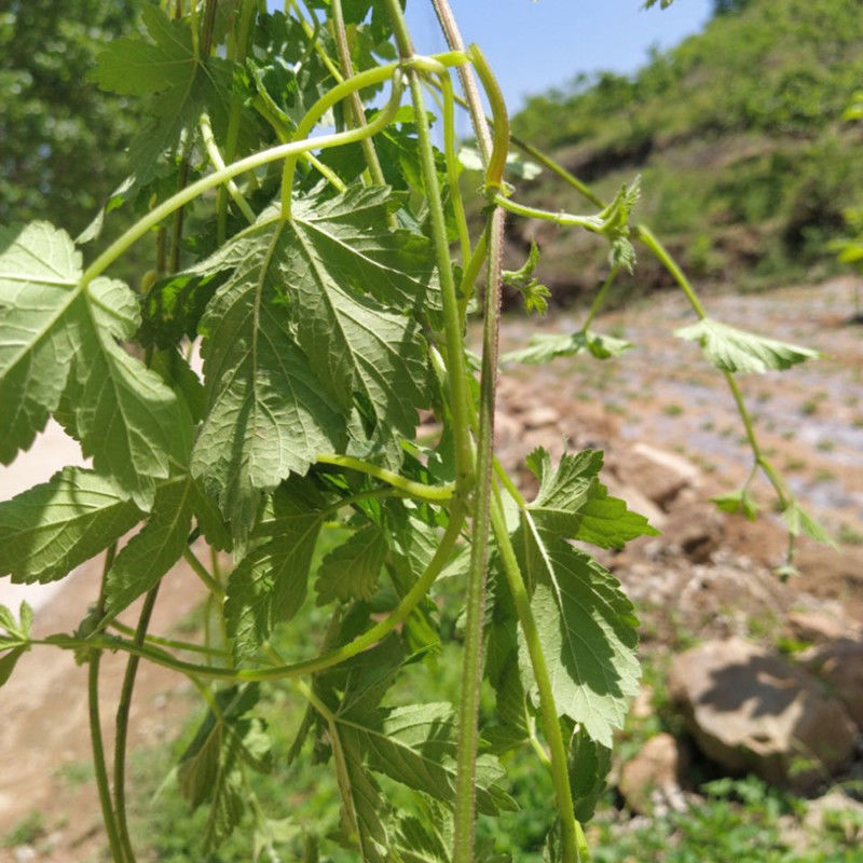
Question: Between the palmate lobed leaf at (309, 343) and the small rock at (759, 713), which is at greater depth?
Answer: small rock

Question: What would you say the width of the palmate lobed leaf at (309, 343) is? [cm] Just the number.
Answer: 8

